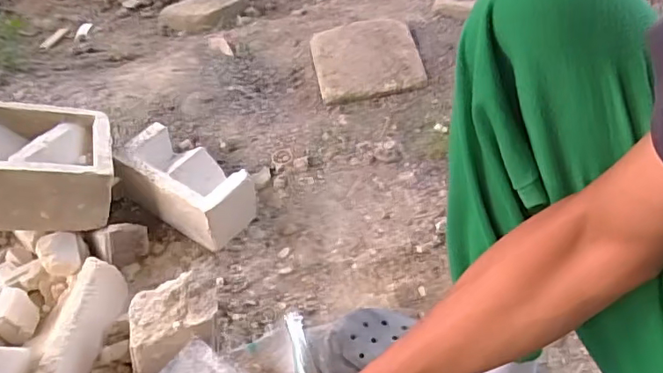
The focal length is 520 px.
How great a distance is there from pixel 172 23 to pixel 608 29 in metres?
1.298

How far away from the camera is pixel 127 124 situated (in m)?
0.951

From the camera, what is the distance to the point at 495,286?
0.380m

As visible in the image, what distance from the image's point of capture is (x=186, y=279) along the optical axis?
25.56 inches

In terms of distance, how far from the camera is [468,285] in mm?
397

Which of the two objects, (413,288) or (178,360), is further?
(413,288)

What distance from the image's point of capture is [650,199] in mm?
301

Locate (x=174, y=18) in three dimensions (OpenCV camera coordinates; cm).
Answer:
(-43.2, -46.1, 144.2)

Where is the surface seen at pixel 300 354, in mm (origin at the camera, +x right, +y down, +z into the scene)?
(-39, 208, 649)

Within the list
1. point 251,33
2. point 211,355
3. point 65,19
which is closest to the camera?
point 211,355

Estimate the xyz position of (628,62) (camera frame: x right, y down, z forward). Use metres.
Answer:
(0.196, -0.082, 0.345)

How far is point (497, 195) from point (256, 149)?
0.569 meters

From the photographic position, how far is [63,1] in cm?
163.0

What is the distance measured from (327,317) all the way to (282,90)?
488 mm

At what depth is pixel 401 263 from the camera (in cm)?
76.1

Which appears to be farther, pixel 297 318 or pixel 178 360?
pixel 297 318

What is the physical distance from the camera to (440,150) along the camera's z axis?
0.897m

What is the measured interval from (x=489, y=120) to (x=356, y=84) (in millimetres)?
586

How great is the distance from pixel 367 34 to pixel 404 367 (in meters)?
0.743

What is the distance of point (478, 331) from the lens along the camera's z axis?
38.6cm

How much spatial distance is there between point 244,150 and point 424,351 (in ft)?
1.943

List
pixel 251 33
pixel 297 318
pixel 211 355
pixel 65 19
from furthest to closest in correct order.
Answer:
pixel 65 19
pixel 251 33
pixel 297 318
pixel 211 355

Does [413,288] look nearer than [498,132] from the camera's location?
No
